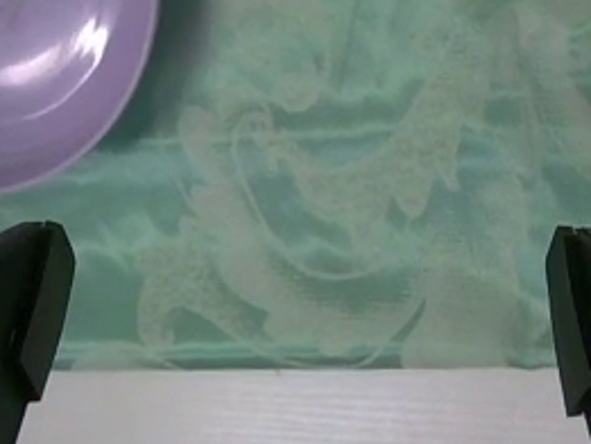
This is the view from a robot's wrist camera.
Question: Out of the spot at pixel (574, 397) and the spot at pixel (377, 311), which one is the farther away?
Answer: Looks like the spot at pixel (377, 311).

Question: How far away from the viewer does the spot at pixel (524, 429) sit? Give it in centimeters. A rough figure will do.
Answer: That's 39 cm.

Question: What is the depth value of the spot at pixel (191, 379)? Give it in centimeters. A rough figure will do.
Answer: Its depth is about 44 cm.

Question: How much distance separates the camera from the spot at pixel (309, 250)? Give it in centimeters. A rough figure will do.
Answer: Its depth is about 40 cm.

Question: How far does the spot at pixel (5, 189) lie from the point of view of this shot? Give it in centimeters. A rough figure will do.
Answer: Estimated at 42 cm.

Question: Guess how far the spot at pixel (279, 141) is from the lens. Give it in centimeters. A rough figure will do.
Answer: Its depth is about 39 cm.

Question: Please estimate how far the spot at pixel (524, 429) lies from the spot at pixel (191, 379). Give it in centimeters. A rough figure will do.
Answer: They're about 16 cm apart.

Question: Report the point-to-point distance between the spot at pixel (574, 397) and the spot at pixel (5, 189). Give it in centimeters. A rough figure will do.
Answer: 34 cm

